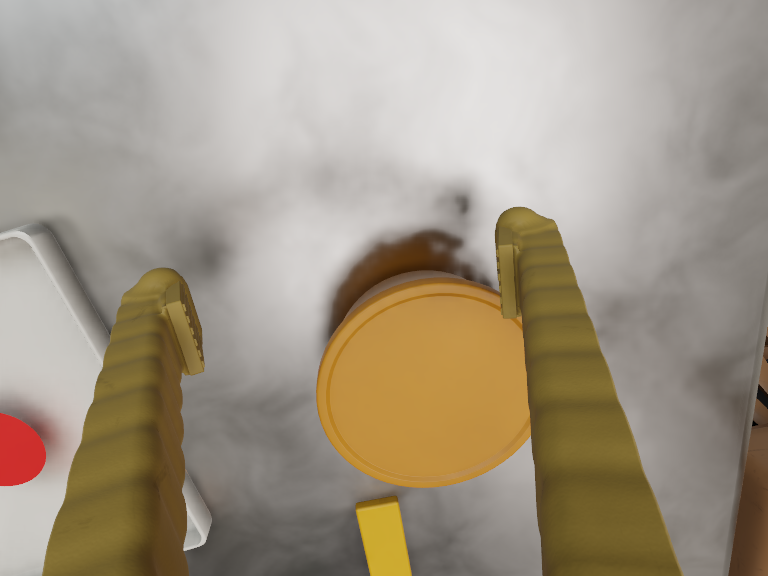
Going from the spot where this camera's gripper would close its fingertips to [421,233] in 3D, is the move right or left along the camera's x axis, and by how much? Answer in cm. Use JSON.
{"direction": "right", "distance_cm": 3.9}

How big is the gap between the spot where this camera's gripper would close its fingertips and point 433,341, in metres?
0.06

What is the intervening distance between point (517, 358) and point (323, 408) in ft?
0.34

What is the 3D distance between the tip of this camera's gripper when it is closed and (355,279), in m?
0.05

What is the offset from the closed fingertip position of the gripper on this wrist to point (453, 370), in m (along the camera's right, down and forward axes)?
(0.054, 0.048, 0.020)

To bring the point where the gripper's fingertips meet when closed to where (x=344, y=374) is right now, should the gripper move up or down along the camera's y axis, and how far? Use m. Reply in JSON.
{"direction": "down", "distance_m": 0.049}

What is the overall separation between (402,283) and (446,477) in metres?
0.12

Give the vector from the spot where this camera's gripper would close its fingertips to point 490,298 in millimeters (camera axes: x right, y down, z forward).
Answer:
(70, 10, 5)

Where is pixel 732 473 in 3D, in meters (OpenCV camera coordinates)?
(0.258, 0.137, 0.362)

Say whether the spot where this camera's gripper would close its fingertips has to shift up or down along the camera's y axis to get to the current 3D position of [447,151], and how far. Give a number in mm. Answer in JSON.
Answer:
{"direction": "up", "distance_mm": 67}

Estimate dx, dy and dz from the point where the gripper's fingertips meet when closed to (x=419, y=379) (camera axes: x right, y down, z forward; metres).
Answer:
(0.036, 0.053, 0.020)

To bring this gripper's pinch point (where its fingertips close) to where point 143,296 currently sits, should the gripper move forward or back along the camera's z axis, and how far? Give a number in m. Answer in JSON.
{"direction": "back", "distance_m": 0.031}

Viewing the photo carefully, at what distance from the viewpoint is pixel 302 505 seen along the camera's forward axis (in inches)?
13.29

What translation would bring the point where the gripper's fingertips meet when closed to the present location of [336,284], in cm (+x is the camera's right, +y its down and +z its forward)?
(-1.0, 0.3, 4.8)

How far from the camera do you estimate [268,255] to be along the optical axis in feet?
0.89

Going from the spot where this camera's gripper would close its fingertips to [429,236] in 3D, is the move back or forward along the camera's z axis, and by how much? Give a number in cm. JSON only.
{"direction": "forward", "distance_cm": 4.3}

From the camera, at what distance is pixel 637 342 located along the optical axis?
314mm

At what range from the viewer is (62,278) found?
0.825 feet

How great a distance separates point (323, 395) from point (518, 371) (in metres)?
0.10

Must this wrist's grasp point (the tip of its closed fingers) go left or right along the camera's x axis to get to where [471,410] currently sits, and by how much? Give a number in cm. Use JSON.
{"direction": "right", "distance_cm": 6.5}
